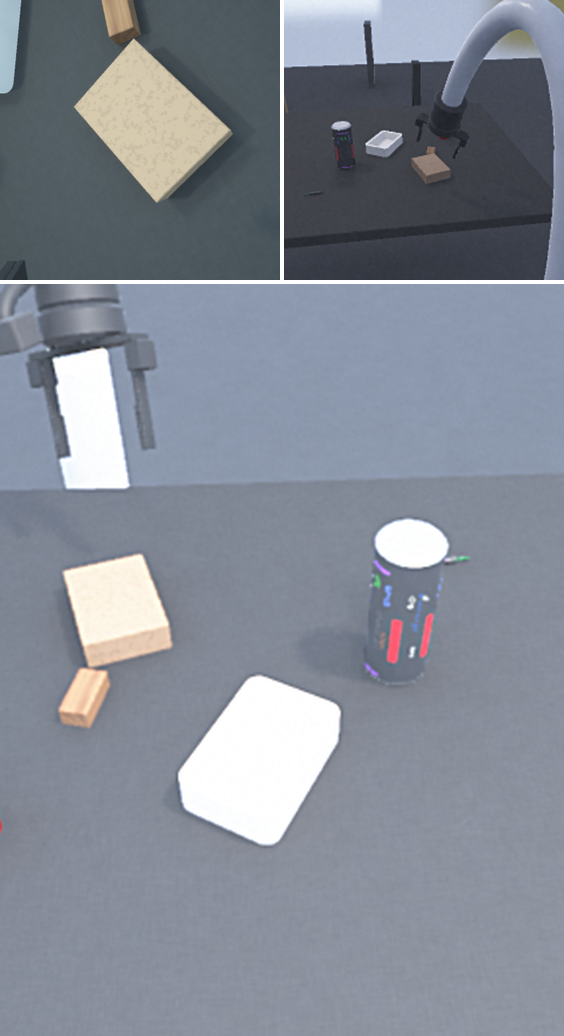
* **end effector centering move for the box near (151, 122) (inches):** left by 0.1; up by 1.1
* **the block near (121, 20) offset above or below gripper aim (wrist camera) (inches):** up by 4.0
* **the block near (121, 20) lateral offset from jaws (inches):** left by 1.1
